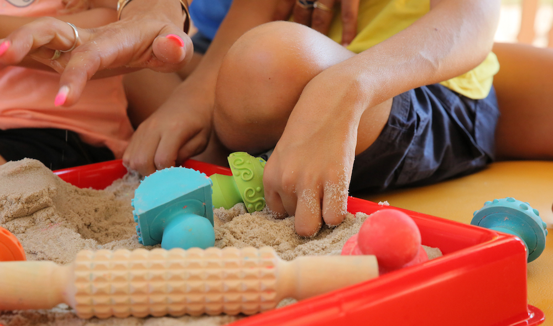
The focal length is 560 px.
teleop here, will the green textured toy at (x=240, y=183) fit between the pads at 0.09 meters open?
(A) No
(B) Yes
B
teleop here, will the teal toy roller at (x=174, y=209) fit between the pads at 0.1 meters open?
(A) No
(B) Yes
B
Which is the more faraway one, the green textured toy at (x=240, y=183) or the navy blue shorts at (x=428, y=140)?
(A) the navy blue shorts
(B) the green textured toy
A
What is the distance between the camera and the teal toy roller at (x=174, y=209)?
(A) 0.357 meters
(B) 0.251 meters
A
